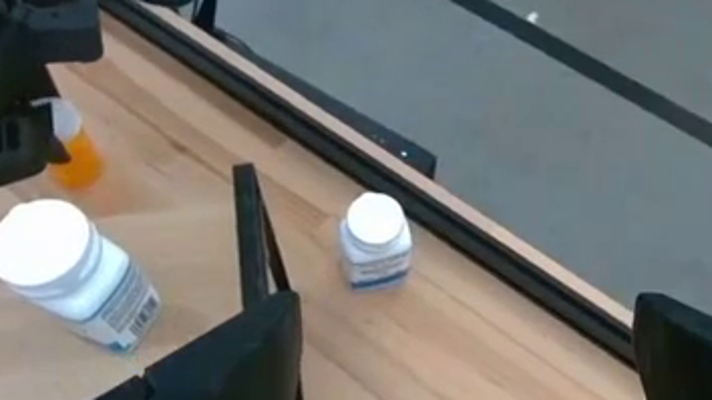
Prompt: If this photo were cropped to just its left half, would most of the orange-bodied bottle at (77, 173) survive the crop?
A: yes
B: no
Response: A

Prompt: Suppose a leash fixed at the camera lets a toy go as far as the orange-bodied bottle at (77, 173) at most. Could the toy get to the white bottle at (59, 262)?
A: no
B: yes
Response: B

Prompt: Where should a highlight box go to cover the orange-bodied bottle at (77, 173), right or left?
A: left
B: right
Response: A

